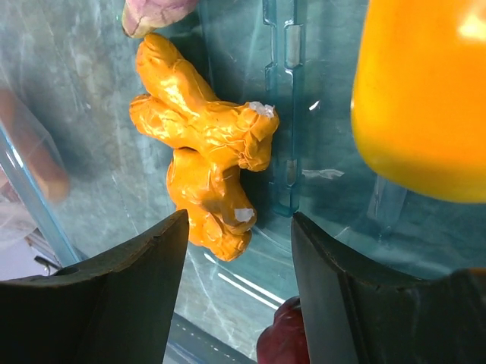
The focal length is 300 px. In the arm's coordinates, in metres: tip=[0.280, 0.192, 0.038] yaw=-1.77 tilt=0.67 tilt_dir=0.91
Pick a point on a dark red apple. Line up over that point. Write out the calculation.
Dark red apple: at (282, 343)
Where the gripper would land: (239, 216)
Error right in the picture: about 0.041 m
Error up in the picture: about -0.043 m
Picture right, in the arm's axes = (cos(yaw), sin(yaw)) = (cos(-1.77), sin(-1.77)) = (-0.198, -0.980)
Picture up, in the arm's axes = (-sin(yaw), cos(yaw)) = (0.980, -0.198)
Move = error right * picture right + error up * picture up = 0.041 * (-0.198, -0.980) + (-0.043) * (0.980, -0.198) = (-0.050, -0.032) m
Goal = tip + move = (0.280, 0.192) + (-0.050, -0.032) = (0.230, 0.160) m
Distance to move = sqrt((-0.050)^2 + (-0.032)^2) = 0.059 m
Already lined up (within 0.02 m)? 0.059 >= 0.02, so no
